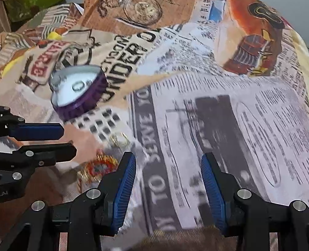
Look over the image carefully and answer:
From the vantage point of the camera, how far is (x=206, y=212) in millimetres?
155

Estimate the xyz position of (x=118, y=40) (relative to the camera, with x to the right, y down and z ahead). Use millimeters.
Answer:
(-77, -176, 365)

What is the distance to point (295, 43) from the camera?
0.42 m

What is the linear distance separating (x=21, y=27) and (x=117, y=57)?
106.5 cm

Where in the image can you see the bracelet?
(98, 168)

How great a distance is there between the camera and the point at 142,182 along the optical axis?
17.5 cm

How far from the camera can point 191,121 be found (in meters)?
0.23

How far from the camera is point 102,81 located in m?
0.29

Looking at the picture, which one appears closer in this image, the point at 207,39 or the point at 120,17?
the point at 207,39

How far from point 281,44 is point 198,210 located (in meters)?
0.51

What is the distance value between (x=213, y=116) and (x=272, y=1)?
1.33 m

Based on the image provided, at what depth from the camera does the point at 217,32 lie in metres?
0.40

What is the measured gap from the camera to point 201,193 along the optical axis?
0.17m

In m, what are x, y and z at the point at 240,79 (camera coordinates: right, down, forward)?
(0.146, -0.077, 0.296)

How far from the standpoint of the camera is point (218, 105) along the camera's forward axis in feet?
0.82

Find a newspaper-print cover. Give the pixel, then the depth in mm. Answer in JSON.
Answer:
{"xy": [233, 108], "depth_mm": 250}

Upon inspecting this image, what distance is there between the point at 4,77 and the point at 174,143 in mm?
465

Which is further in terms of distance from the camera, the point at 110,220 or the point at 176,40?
the point at 176,40

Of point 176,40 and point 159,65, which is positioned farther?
point 176,40
